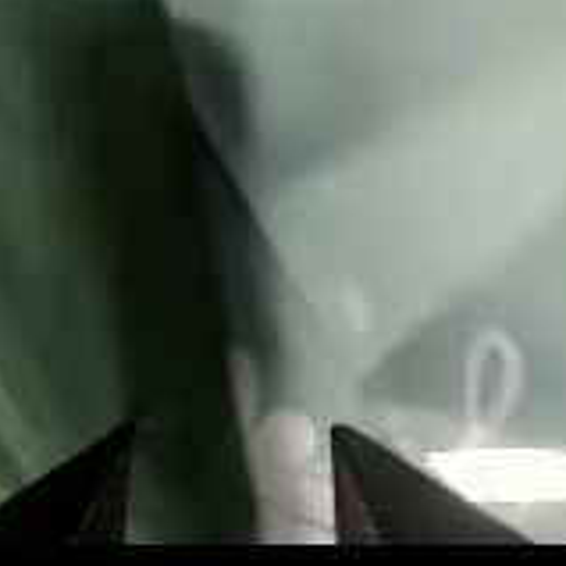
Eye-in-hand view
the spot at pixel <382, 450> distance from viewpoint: 17.8 cm
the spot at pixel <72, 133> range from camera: 17.2 cm
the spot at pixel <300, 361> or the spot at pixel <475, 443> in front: the spot at pixel <475, 443>
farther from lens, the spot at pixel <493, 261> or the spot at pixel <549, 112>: the spot at pixel <493, 261>
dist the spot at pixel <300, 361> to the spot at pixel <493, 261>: 6.7 cm
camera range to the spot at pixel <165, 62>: 17.1 cm
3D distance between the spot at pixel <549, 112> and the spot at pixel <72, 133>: 9.8 cm
